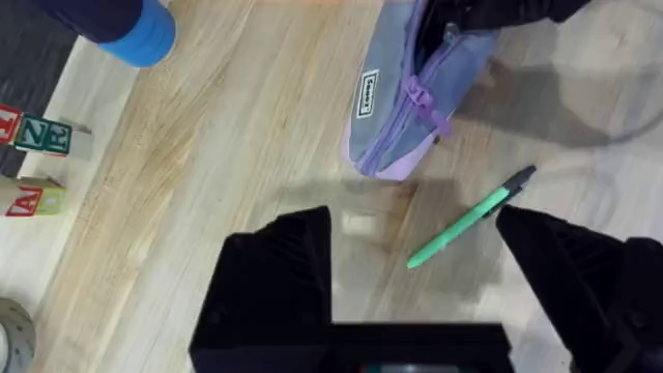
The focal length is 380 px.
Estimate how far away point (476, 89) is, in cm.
36.2
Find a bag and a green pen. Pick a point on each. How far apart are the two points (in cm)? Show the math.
Bag: at (415, 81), depth ≈ 27.1 cm
Green pen: at (510, 190), depth ≈ 34.3 cm
Offset in the image plane ≈ 12.9 cm
Depth offset = 34.3 − 27.1 = 7.2 cm
Total distance = √(offset in the image plane² + depth offset²) = √(12.9² + 7.2²) = 14.8 cm
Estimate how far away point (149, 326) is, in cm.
38.6
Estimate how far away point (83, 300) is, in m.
0.397
